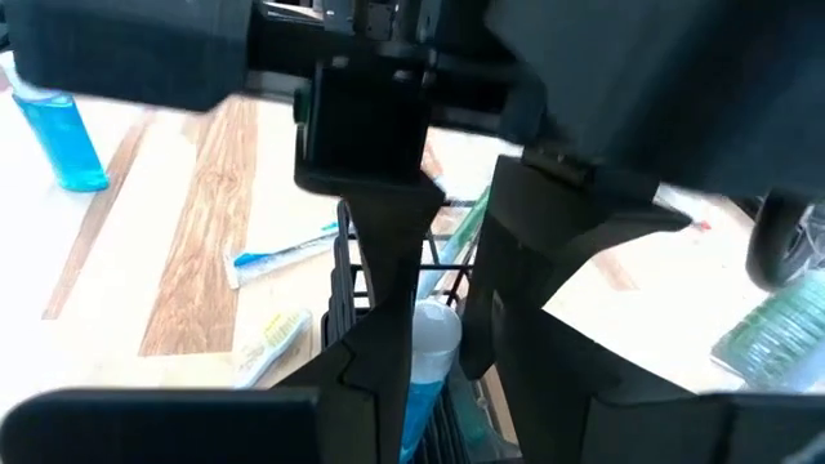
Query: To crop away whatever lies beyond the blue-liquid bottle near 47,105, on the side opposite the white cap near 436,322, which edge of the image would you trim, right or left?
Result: left
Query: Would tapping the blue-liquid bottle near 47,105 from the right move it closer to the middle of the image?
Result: no
